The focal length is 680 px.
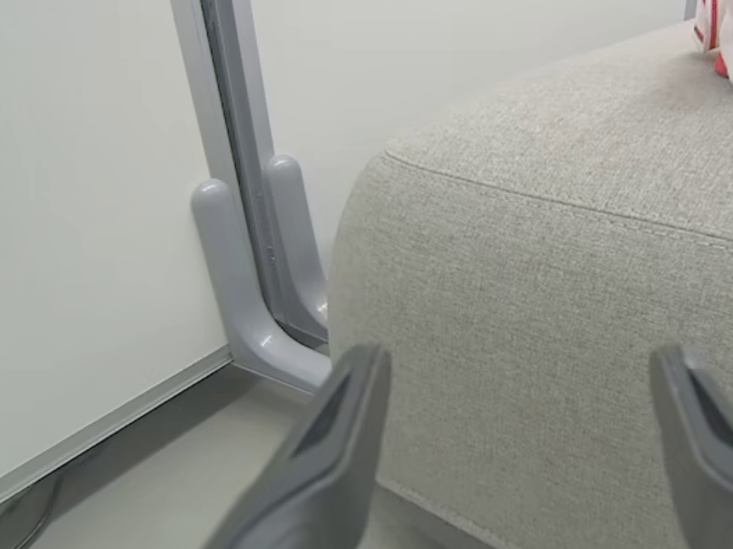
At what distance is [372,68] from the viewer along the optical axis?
0.765 m

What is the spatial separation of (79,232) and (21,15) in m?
0.156

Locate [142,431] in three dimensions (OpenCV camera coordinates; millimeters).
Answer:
(-220, 161, 750)

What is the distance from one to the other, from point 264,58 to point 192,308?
240 millimetres

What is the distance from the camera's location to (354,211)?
424 millimetres

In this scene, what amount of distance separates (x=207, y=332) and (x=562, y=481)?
44.6 cm

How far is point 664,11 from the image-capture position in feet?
4.063

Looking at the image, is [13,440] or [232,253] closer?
[13,440]

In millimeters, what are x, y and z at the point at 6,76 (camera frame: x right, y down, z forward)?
(-235, -131, 526)

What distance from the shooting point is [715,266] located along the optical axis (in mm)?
258

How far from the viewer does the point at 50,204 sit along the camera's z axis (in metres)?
0.568

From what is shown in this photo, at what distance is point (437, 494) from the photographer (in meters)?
0.422

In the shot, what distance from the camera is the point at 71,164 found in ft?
1.878

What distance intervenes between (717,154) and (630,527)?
0.189m

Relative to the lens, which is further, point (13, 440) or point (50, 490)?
point (50, 490)

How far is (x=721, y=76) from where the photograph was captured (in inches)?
14.46

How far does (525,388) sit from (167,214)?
40.8cm

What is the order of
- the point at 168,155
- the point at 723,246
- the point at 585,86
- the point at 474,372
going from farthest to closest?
the point at 168,155 → the point at 585,86 → the point at 474,372 → the point at 723,246

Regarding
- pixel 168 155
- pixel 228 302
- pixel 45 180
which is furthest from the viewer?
pixel 228 302

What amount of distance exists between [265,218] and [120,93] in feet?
0.592

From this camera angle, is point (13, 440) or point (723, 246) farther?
point (13, 440)

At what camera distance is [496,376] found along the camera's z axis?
344mm

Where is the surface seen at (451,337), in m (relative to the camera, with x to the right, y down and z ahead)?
(0.045, 0.033, 0.360)
